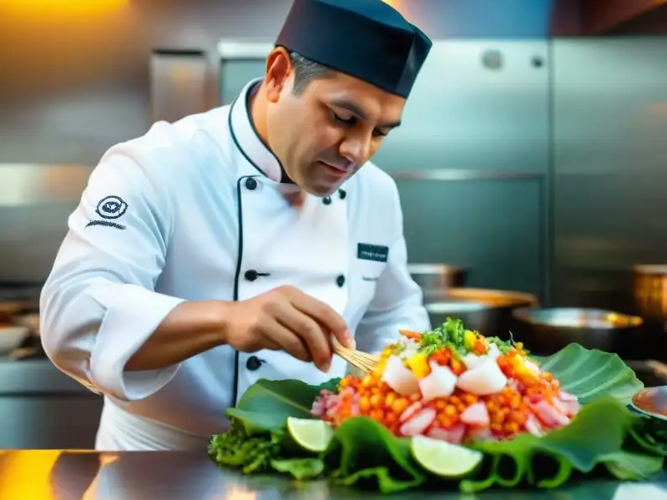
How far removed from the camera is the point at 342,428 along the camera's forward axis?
3.80ft

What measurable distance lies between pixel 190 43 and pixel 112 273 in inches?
114

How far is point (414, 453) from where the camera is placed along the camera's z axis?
3.78ft

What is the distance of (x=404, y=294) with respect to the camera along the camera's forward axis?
2342 mm

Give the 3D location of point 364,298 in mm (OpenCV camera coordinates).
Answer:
(88, 138, 2246)

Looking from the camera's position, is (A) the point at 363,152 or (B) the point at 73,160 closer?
(A) the point at 363,152

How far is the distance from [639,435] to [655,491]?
0.17 m

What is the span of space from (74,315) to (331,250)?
0.77m

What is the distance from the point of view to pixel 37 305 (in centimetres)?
413

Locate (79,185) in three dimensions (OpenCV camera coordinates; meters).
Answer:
(-1.35, -0.34, 4.20)

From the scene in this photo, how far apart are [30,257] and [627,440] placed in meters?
3.57

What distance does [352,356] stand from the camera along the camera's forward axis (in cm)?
142

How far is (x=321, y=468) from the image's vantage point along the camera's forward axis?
1218 millimetres

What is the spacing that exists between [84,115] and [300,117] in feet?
9.42

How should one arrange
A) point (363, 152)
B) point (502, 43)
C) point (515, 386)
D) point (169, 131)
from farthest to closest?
point (502, 43) > point (169, 131) > point (363, 152) > point (515, 386)

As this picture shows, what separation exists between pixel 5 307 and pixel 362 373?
3154 mm

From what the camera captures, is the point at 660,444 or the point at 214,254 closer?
the point at 660,444

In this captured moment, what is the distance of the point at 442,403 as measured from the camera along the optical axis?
1238 mm

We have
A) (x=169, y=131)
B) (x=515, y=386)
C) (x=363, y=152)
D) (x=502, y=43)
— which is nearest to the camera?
(x=515, y=386)

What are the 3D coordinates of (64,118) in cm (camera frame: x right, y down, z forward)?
(-144, -70, 423)

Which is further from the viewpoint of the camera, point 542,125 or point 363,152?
point 542,125

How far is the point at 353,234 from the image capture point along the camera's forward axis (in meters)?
2.22

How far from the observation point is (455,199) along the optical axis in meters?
3.91
